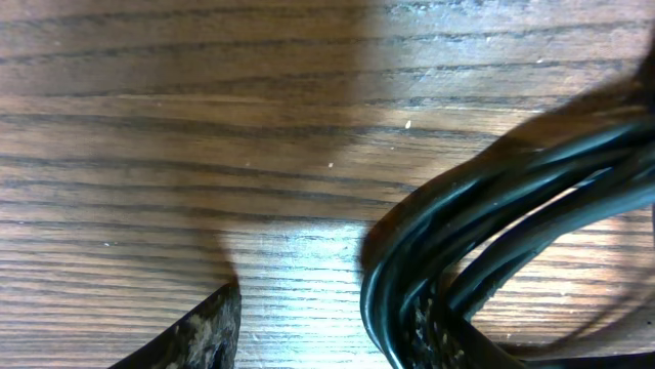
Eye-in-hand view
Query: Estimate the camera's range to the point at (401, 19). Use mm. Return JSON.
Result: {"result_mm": 63}
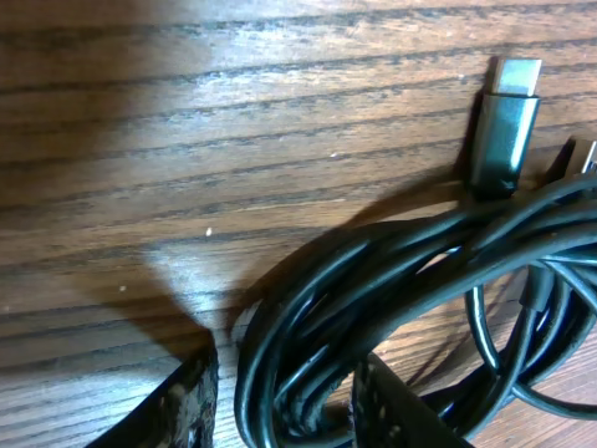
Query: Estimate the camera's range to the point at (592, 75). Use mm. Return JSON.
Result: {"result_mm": 104}
